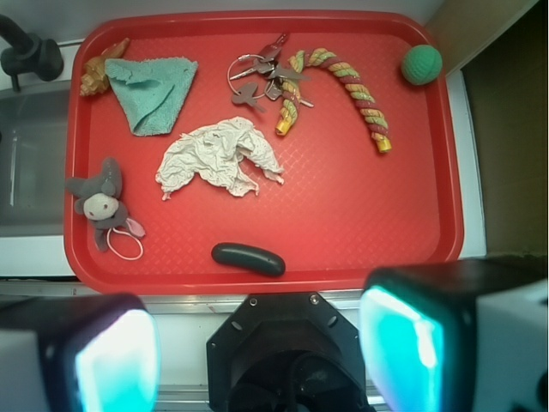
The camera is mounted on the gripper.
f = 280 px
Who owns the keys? Can't tell from the photo.
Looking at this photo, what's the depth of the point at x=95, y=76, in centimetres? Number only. 28.8
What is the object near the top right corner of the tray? It is a green textured ball.
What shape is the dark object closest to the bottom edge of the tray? It is long and narrow with rounded ends.
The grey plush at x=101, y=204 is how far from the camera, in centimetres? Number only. 26.3
